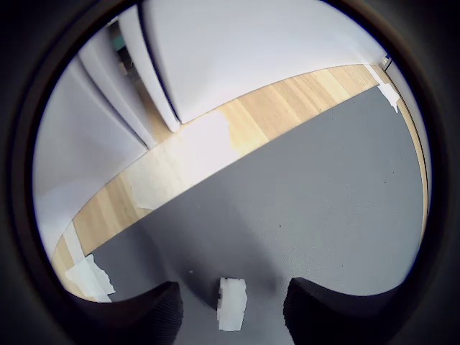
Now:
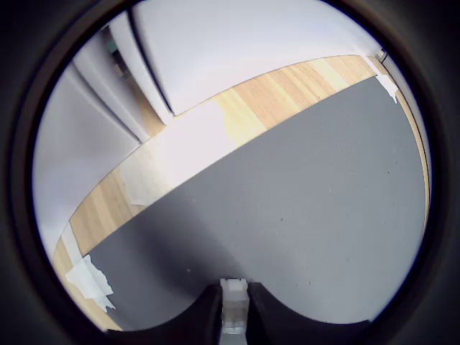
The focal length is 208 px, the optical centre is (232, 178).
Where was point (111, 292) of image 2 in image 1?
[113, 291]
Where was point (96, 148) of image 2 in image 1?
[105, 152]
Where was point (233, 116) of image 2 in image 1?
[238, 126]
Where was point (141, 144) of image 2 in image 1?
[148, 149]
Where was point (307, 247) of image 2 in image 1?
[304, 252]
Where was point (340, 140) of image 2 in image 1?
[339, 151]
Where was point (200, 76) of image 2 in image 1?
[207, 87]
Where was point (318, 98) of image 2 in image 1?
[319, 110]
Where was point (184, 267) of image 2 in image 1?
[187, 269]
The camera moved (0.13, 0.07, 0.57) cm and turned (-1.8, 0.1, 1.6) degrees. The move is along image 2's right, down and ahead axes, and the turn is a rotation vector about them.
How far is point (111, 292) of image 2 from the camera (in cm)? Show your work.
In image 1: (113, 291)
Lens distortion: too large to triangulate
Estimated depth ~ 7.8 cm
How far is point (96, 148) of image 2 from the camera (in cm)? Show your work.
In image 1: (105, 152)
Lens distortion: too large to triangulate
Estimated depth ~ 6.5 cm
